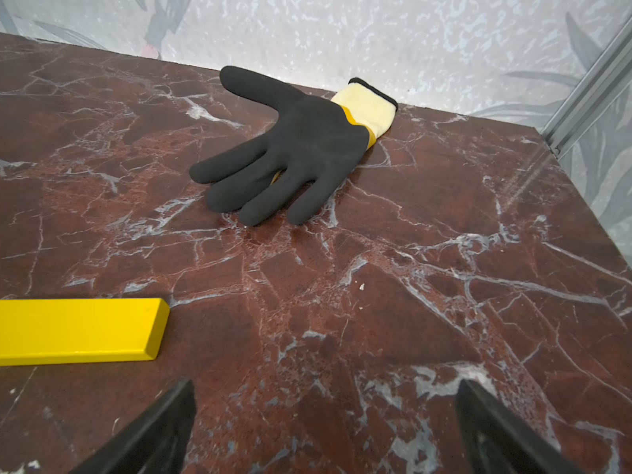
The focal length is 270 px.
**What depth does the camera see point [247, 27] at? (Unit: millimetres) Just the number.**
364

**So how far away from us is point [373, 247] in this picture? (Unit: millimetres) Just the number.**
220

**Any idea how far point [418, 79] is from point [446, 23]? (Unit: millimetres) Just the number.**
65

